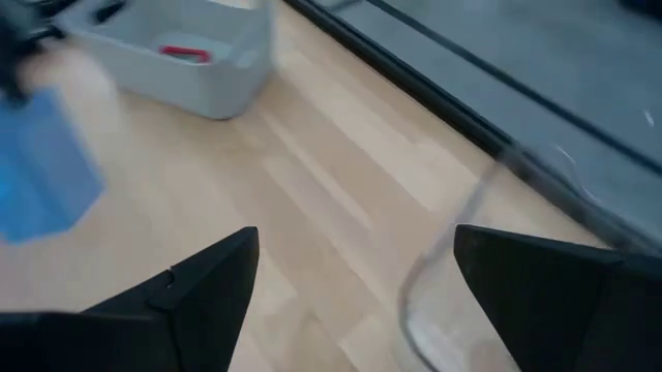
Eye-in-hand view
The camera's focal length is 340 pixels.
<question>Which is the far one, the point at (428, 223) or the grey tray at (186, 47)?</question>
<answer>The grey tray at (186, 47), by depth.</answer>
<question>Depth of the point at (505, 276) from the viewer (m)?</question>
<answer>It's 0.082 metres away.</answer>
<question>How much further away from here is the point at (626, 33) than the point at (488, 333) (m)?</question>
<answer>1.636 metres, approximately.</answer>
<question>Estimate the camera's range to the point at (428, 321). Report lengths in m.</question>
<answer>Depth: 0.266 metres.</answer>
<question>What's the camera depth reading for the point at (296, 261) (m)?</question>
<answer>It's 0.292 metres away.</answer>
